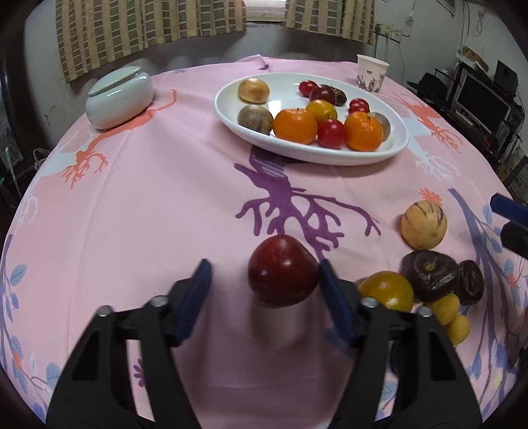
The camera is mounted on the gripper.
Which side border of the image, left or right, has less space between it and the white lidded jar at 119,97?
Left

A gripper starting at the camera moves straight at a fixed speed. Which of the white lidded jar at 119,97 or the dark red plum at 282,271 takes more time to reach?
The white lidded jar

